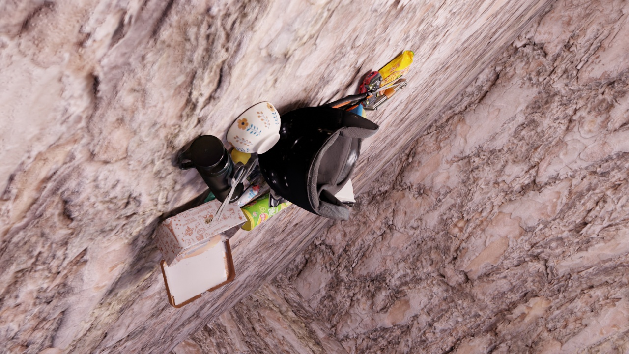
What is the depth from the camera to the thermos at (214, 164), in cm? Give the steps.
Edges: (189, 146), (243, 191)
Real span across the line of sight ≈ 13.8 cm
Span in pixels = √((243 - 189)² + (191 - 146)²) = 70 px
Focal length ≈ 450 px
Depth = focal length · real span / span in pixels = 450 · 13.8 / 70 = 88.7 cm
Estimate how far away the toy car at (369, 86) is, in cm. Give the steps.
Edges: (377, 70), (364, 106)
Real span across the line of sight ≈ 10.1 cm
Span in pixels = √((377 - 364)² + (106 - 70)²) = 38 px
Depth = focal length · real span / span in pixels = 450 · 10.1 / 38 = 119.6 cm
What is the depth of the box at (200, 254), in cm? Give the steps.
Edges: (162, 256), (246, 219)
Real span across the line of sight ≈ 21.5 cm
Span in pixels = √((246 - 162)² + (256 - 219)²) = 92 px
Depth = focal length · real span / span in pixels = 450 · 21.5 / 92 = 105.2 cm
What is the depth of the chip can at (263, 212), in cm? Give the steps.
Edges: (241, 229), (286, 201)
Real span across the line of sight ≈ 16.1 cm
Span in pixels = √((286 - 241)² + (229 - 201)²) = 53 px
Depth = focal length · real span / span in pixels = 450 · 16.1 / 53 = 136.7 cm
